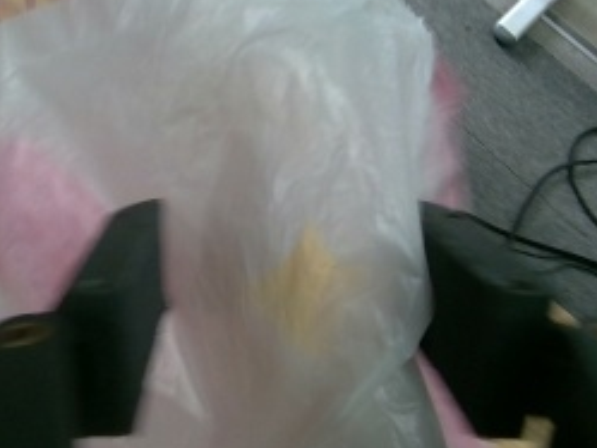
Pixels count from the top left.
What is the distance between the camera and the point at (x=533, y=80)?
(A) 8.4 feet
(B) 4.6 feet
B

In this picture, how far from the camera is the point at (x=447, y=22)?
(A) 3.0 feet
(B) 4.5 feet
B

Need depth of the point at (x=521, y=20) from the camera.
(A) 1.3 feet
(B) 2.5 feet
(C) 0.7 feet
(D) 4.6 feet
D

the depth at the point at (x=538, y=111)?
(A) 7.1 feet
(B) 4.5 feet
B

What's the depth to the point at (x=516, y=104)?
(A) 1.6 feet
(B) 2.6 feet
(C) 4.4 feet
C

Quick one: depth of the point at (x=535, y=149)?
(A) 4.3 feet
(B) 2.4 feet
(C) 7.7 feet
A

